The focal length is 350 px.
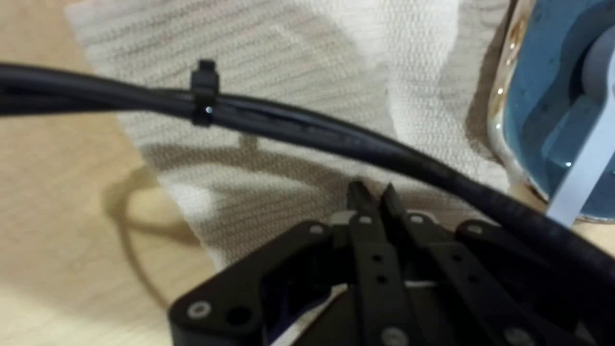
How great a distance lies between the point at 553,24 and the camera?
0.518 ft

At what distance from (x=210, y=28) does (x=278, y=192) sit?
78 millimetres

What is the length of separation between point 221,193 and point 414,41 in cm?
11.3

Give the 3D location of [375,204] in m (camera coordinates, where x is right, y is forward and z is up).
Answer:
(0.028, 0.149, -0.013)

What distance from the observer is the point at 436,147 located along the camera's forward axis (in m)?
0.18

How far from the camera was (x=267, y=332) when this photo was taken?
9.0cm

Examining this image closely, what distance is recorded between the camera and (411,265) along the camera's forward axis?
11.9 centimetres

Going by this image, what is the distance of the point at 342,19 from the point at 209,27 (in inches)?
2.21

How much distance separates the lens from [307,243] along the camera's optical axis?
0.11m

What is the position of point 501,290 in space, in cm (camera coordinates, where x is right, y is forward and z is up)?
(4.6, 8.5, -2.8)

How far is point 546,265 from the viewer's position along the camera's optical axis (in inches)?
4.03

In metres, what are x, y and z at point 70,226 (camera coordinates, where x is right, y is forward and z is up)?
(-0.121, 0.179, -0.026)

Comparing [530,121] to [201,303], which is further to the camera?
[530,121]

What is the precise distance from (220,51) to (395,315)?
0.13 m

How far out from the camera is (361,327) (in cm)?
7.3

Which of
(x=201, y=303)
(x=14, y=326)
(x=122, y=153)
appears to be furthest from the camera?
(x=14, y=326)

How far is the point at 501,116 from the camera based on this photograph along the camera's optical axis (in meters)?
0.14

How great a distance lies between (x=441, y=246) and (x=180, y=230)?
0.14 metres

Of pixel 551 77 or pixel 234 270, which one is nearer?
pixel 234 270

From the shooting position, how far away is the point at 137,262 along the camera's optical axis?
0.637 ft

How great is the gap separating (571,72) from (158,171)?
202 mm

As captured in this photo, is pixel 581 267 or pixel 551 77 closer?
pixel 581 267

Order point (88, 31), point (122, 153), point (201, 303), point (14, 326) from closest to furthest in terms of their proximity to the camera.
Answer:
point (201, 303), point (88, 31), point (122, 153), point (14, 326)
